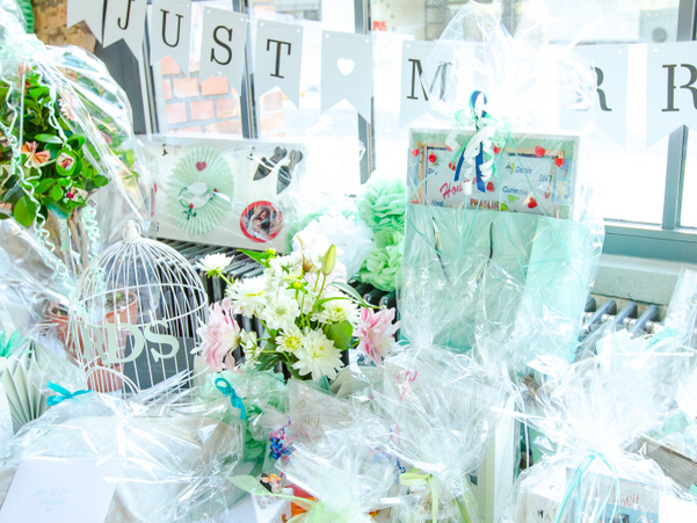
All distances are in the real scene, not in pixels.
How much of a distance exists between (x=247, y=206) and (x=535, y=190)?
857 mm

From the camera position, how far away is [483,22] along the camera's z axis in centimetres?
131

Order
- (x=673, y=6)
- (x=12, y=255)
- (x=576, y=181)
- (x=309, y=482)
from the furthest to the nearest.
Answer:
(x=12, y=255) → (x=673, y=6) → (x=576, y=181) → (x=309, y=482)

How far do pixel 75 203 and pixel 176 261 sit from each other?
218mm

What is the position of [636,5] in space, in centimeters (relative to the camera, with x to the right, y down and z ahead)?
(62, -55, 154)

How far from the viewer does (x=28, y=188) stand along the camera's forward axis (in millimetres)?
1444

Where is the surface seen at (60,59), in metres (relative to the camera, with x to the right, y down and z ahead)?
(-0.58, -0.41, 1.57)

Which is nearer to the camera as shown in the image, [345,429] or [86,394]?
[345,429]

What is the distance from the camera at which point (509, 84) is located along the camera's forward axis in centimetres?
124

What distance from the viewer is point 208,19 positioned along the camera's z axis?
6.18 ft

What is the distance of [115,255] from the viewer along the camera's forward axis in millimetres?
1501

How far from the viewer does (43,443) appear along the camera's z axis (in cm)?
112

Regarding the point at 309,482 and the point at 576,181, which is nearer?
the point at 309,482

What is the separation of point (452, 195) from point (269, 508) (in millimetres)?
609

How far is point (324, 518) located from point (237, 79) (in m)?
1.32

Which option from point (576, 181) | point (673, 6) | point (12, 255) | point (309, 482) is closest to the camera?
point (309, 482)

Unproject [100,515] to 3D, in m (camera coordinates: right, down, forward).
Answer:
(-0.34, 0.35, 1.02)

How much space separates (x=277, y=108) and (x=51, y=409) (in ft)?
4.07

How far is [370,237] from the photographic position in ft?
5.08

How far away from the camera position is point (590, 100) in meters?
1.23

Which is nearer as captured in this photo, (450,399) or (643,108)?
(450,399)

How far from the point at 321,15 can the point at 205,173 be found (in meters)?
0.52

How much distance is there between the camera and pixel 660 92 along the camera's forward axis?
133 cm
